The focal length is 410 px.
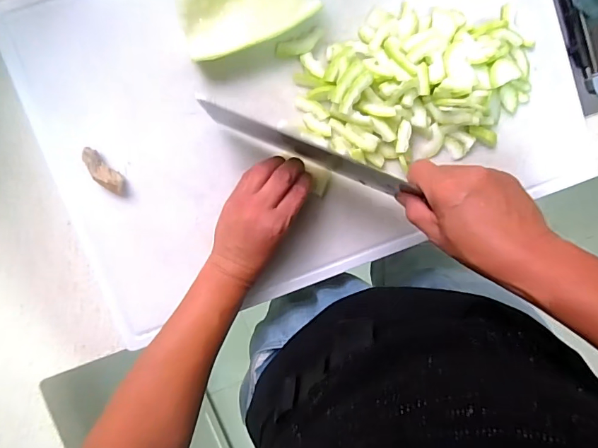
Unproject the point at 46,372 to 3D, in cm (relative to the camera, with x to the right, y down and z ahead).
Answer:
(-30.1, 17.5, 49.6)

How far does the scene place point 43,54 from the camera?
0.41 m

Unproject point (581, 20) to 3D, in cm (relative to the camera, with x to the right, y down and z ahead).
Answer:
(39.3, -28.5, 56.9)

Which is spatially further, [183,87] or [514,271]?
[183,87]

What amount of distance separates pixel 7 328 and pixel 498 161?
603 mm

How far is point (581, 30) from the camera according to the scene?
1.880ft

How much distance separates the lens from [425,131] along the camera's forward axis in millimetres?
463

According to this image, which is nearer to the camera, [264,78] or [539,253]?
[539,253]

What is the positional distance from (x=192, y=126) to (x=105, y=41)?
0.402 feet

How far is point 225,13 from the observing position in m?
0.41

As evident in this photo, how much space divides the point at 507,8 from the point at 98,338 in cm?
60.4

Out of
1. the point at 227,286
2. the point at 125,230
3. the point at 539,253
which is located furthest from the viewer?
the point at 125,230

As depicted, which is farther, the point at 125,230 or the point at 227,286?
the point at 125,230

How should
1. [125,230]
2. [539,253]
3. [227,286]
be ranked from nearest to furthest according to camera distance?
[539,253], [227,286], [125,230]

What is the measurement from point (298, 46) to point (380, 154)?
147 mm

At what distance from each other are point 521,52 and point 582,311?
313 millimetres

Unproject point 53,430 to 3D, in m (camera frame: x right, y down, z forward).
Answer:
(-0.296, 0.247, 0.505)

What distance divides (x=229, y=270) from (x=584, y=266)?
0.975 ft

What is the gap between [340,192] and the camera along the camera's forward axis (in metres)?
0.47

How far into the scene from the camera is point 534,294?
11.70 inches

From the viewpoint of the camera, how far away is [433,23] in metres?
0.44

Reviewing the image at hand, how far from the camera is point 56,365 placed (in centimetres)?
49.3

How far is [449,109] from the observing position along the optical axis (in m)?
0.45
